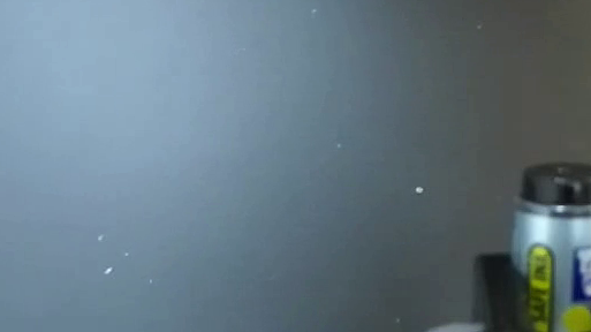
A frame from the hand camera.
distance camera to the marker at (566, 244) - 0.149 m
distance camera to the spot at pixel (82, 288) - 0.321 m
camera depth of the spot at pixel (218, 99) - 0.340 m
distant one of the spot at pixel (467, 10), the spot at pixel (542, 197) - The spot at pixel (467, 10)
the spot at pixel (257, 36) distance to camera - 0.347 m
measured depth of the spot at pixel (176, 122) - 0.338 m
the spot at pixel (453, 221) depth - 0.322 m
the spot at pixel (467, 10) → the marker at (566, 244) length - 0.214 m
